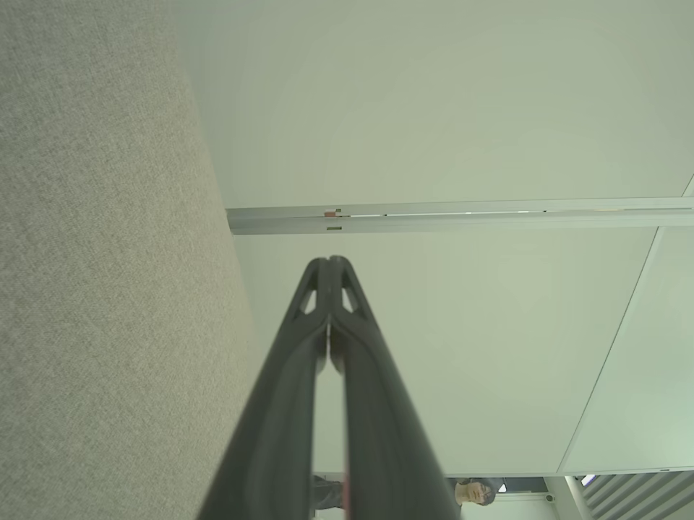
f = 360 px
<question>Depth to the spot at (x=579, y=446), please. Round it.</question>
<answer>About 121 centimeters.</answer>
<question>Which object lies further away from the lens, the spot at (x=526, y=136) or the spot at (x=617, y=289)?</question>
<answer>The spot at (x=617, y=289) is further.</answer>
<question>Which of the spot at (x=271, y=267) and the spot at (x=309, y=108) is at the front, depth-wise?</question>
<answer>Pretty sure it's the spot at (x=309, y=108).</answer>
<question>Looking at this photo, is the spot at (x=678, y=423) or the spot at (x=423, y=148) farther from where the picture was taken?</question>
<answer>The spot at (x=678, y=423) is further away.</answer>
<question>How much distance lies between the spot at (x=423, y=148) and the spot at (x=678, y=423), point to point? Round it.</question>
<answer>It's about 120 centimeters.</answer>
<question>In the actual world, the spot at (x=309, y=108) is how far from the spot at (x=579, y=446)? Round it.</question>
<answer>Best guess: 136 centimeters.</answer>
